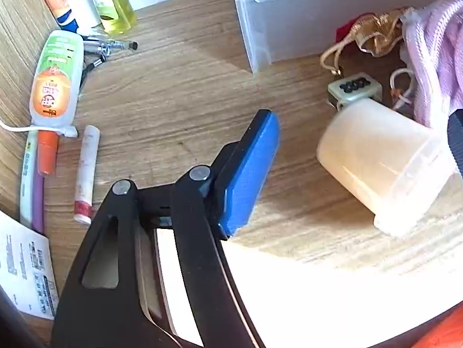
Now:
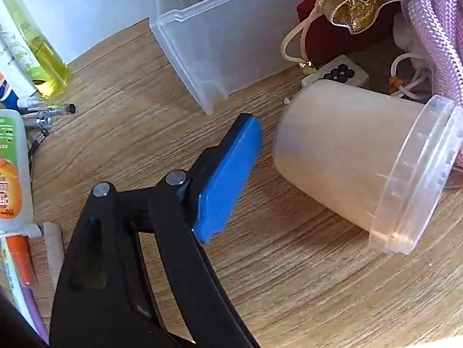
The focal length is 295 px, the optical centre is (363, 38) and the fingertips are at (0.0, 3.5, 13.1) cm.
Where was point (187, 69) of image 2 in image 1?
[250, 35]
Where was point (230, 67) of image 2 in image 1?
[279, 43]
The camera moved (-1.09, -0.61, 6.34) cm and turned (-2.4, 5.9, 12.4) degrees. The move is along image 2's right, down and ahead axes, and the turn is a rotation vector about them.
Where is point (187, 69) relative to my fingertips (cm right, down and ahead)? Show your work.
Match in image 1: (250, 35)
Lens distortion: too large to triangulate
Depth ≈ 13.4 cm
Right of the camera ≈ -9.3 cm
Down from the camera ≈ 1.6 cm
Offset = (right, down, depth) - fingertips = (-9.3, 1.6, 13.4) - (0.0, 3.5, 13.1) = (-9.3, -1.9, 0.3) cm
Is that point where the fingertips would close? no
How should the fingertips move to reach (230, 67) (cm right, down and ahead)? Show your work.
Match in image 1: (279, 43)
Lens distortion: too large to triangulate
Depth ≈ 15.6 cm
Right of the camera ≈ -7.6 cm
Down from the camera ≈ 1.7 cm
Offset = (right, down, depth) - fingertips = (-7.6, 1.7, 15.6) - (0.0, 3.5, 13.1) = (-7.6, -1.8, 2.5) cm
Is that point where the fingertips would close? no
